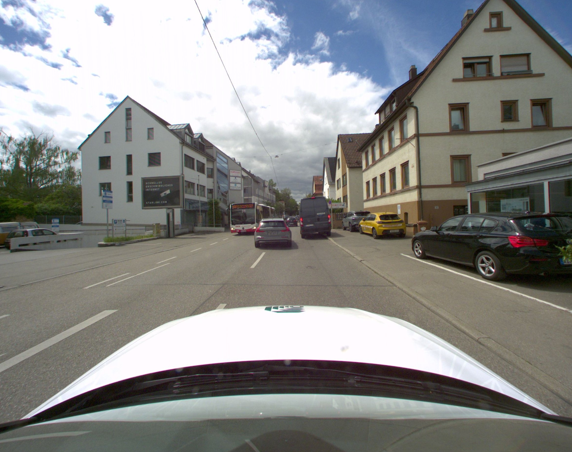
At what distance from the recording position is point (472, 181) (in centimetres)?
824

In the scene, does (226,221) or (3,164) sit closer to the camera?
(226,221)

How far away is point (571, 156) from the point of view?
6.01 meters

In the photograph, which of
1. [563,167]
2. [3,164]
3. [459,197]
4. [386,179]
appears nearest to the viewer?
[563,167]

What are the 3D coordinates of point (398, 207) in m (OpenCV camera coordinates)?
(7.38, -1.26, 15.89)

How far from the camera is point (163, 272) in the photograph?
22.9 feet

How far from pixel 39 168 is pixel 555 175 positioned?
78056 millimetres

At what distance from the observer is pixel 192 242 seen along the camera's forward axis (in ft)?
52.9

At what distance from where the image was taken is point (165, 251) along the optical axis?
12.2 meters

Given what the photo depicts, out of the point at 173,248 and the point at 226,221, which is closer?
the point at 173,248

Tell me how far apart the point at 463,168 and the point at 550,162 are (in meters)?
7.75

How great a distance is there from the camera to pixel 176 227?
75.4 ft

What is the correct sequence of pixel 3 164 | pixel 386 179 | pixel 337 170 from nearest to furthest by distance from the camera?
pixel 386 179, pixel 337 170, pixel 3 164

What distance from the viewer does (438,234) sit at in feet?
22.0

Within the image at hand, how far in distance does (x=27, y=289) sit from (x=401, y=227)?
1472 cm

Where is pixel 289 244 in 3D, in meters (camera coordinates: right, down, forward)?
(0.14, 0.88, 11.78)

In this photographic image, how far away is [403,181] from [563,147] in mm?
9013

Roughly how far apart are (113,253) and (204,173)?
2416 cm

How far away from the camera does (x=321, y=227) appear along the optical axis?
1586 centimetres

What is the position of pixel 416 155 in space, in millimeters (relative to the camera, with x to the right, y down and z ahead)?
(7256, -3871, 13279)

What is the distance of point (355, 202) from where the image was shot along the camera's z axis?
2922 centimetres

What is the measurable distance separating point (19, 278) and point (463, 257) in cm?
1223

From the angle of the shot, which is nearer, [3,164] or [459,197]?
[459,197]
